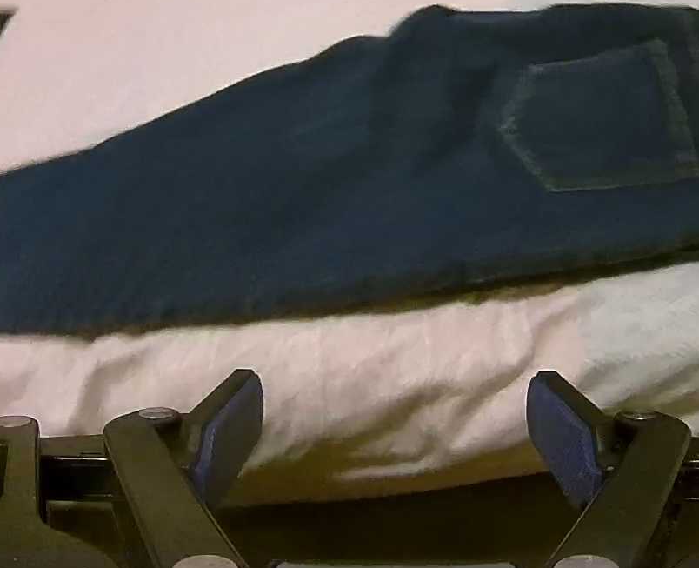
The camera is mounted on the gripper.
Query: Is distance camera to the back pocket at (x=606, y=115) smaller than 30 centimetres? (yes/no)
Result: no
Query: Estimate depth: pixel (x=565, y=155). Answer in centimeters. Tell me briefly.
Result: The estimated depth of pixel (x=565, y=155) from the camera is 41.7 centimetres.
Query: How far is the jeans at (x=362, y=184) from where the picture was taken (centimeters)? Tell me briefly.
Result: Seen from the camera, the jeans at (x=362, y=184) lies at a depth of 43.6 centimetres.
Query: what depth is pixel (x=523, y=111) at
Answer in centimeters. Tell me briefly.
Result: The distance from the camera to pixel (x=523, y=111) is 43.5 centimetres.
